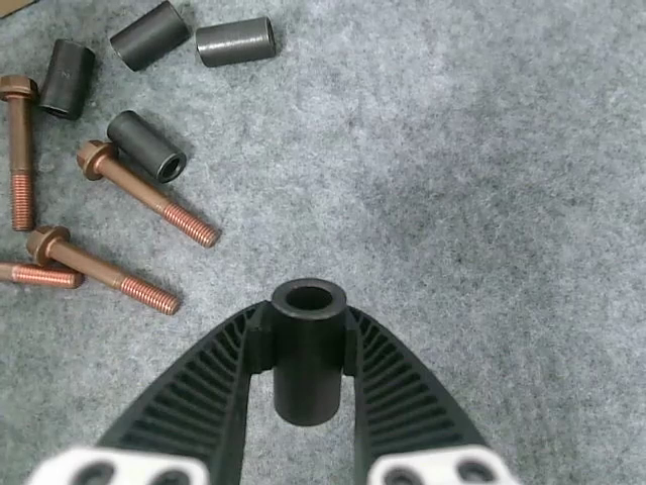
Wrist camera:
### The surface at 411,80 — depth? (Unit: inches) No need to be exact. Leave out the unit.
9

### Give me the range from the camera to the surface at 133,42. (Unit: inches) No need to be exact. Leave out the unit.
9

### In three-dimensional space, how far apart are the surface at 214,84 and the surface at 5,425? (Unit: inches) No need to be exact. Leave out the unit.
8

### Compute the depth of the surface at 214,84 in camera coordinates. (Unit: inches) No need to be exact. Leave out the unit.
9

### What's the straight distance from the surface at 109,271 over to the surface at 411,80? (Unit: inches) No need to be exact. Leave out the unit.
7

